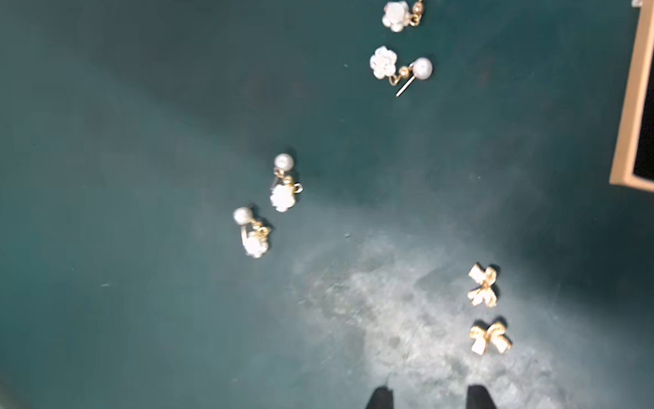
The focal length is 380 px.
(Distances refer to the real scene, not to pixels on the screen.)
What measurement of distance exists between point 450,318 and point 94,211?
9.05 inches

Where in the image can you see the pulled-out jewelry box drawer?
(626, 110)

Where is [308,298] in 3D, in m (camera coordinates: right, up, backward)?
(-0.007, -0.042, -0.192)

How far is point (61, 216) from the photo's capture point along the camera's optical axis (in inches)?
11.50

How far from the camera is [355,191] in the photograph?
17.7cm

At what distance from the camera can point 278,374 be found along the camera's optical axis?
20.3 centimetres

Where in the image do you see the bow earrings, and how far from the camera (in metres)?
(485, 285), 0.144 metres

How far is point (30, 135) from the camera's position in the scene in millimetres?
307

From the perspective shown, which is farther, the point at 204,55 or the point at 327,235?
the point at 204,55

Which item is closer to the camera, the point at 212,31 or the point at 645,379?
the point at 645,379

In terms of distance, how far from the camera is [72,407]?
29.2 cm

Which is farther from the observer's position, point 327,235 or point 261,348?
point 261,348

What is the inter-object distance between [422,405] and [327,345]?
51mm

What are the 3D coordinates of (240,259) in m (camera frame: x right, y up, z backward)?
(-0.042, -0.026, -0.214)

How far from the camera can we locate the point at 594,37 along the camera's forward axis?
4.79 inches

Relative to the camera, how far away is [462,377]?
0.152 meters

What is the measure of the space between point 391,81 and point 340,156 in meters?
0.040

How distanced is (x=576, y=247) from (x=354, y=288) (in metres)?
0.097

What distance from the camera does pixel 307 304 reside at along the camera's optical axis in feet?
0.632
